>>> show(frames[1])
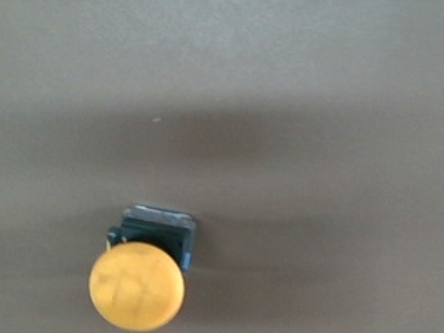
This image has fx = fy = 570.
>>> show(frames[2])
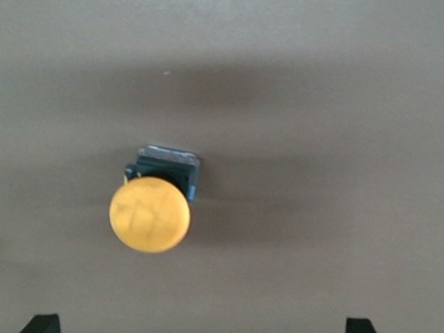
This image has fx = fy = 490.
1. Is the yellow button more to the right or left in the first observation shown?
Left
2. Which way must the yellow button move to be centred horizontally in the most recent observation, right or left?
Right
